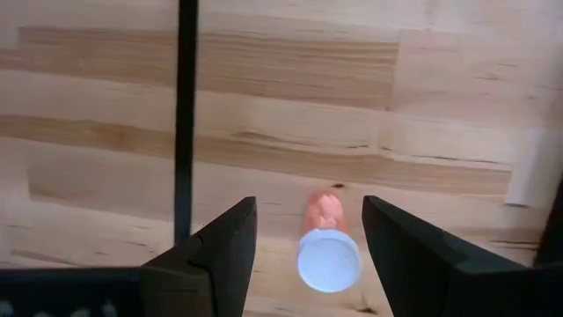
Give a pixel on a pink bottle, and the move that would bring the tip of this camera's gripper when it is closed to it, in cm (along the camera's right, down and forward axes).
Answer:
[327, 242], offset (0.6, 1.5, 0.7)

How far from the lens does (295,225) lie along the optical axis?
7.27 inches

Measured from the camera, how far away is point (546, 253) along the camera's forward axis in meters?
0.166

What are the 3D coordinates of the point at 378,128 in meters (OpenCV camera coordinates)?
(0.054, -0.019, 0.167)

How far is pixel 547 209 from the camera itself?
0.540 feet

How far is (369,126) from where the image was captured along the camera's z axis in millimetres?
167

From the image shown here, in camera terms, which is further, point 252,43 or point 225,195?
point 225,195

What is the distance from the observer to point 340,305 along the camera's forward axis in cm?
19.5

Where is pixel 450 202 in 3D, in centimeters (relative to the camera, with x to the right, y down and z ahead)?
(9.9, 2.6, 17.2)

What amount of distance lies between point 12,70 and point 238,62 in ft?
0.475

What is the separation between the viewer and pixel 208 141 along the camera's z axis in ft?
0.580

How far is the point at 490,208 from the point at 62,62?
27.5cm

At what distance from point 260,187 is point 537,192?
16.3 centimetres

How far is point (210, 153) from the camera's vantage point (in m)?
0.178

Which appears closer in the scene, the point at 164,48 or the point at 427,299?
the point at 427,299

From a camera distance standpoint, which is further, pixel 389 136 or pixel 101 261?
pixel 101 261

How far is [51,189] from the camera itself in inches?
7.60

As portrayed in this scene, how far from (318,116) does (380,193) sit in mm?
61
